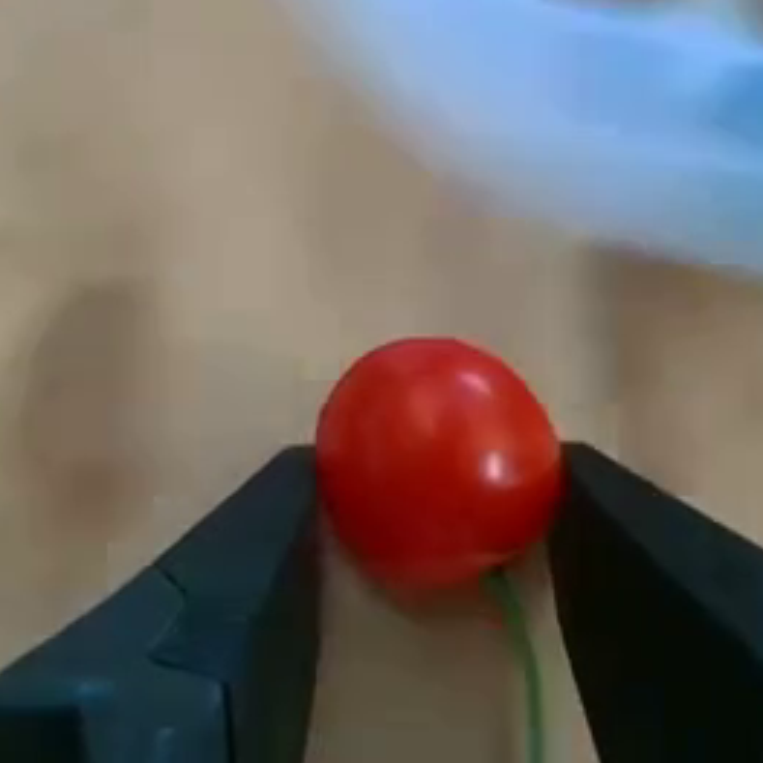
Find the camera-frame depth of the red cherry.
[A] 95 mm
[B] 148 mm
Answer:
A
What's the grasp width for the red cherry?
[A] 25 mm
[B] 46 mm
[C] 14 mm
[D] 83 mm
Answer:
A
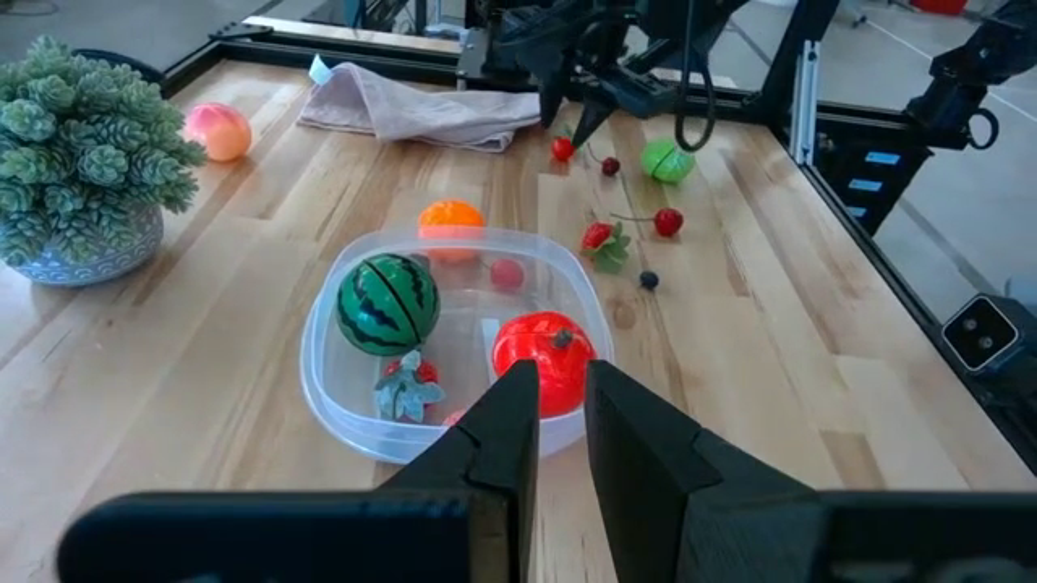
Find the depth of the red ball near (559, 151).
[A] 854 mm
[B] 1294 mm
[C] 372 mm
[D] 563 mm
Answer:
D
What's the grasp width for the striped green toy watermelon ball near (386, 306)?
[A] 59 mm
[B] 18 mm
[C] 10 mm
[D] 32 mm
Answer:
A
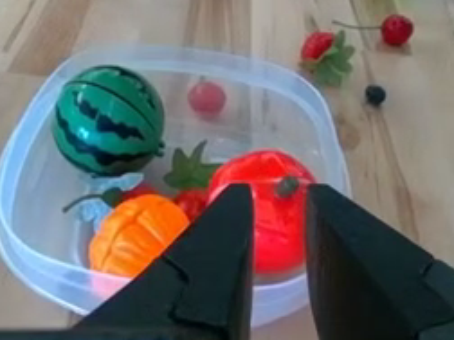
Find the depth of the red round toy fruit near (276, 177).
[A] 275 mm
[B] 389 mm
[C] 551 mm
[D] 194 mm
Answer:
A
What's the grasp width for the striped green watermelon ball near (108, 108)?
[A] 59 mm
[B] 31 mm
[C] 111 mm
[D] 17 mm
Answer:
A
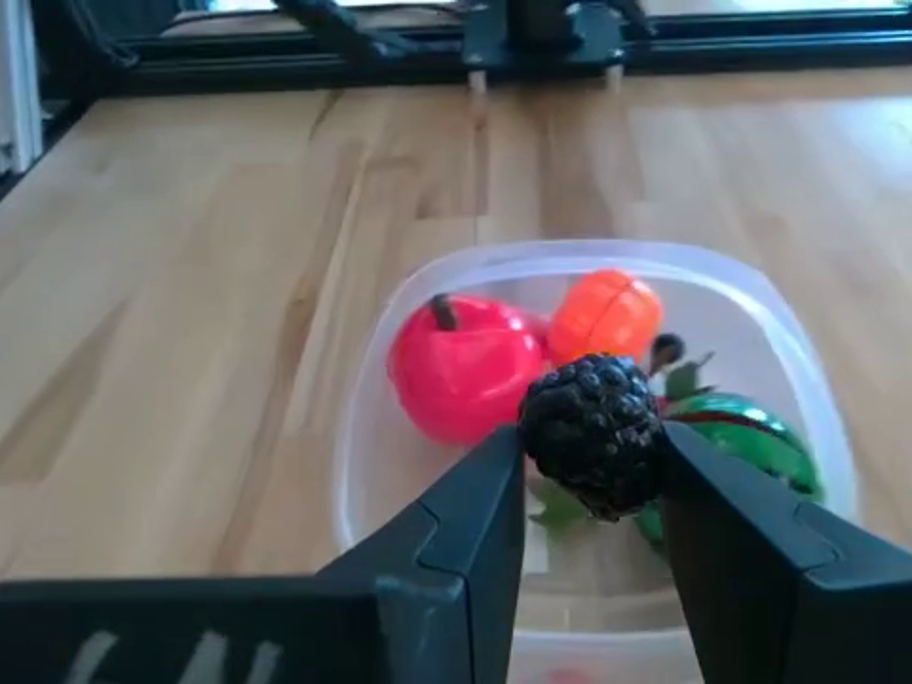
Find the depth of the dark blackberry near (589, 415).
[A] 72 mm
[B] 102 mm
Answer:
B
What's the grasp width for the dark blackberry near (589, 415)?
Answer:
22 mm
